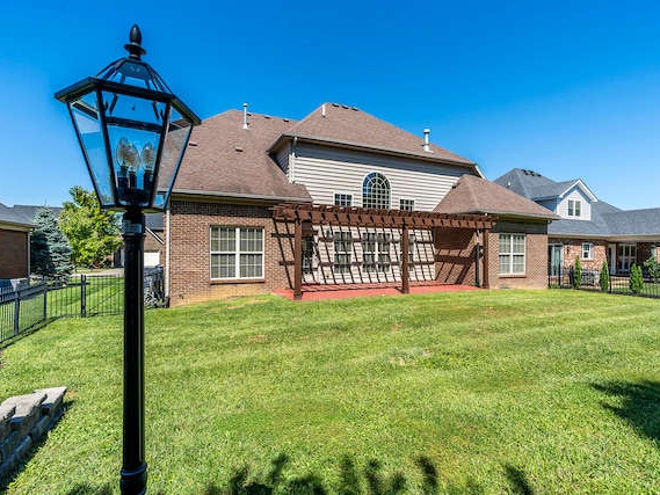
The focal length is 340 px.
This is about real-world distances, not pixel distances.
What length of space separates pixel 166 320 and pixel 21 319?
337 cm

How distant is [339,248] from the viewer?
600 inches

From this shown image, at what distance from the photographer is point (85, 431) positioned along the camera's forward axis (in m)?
3.91

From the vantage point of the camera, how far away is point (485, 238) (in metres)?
15.0

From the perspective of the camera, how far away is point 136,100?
7.06 ft

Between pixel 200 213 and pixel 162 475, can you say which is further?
pixel 200 213

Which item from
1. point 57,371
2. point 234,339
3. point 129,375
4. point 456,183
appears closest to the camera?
point 129,375

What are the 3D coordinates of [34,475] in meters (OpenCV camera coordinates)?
(-2.66, 2.05, 3.17)

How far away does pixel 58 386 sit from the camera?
201 inches

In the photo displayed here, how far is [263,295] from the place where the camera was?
12.6m

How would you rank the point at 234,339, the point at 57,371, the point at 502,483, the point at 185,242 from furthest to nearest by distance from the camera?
the point at 185,242, the point at 234,339, the point at 57,371, the point at 502,483

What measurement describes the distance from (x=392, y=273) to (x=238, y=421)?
1316 centimetres

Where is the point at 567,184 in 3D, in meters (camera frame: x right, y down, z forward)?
(15.79, -4.16, 22.44)

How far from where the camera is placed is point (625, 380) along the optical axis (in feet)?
17.0

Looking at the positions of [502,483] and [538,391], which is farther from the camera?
[538,391]

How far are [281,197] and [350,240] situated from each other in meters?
4.15

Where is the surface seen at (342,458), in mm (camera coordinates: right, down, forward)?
(126, 2038, 3324)

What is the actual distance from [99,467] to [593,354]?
25.8ft

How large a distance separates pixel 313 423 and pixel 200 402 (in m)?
1.62

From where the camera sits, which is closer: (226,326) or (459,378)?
(459,378)

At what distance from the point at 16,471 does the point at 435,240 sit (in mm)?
16450

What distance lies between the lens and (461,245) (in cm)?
1599

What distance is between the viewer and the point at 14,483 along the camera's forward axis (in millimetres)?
3043
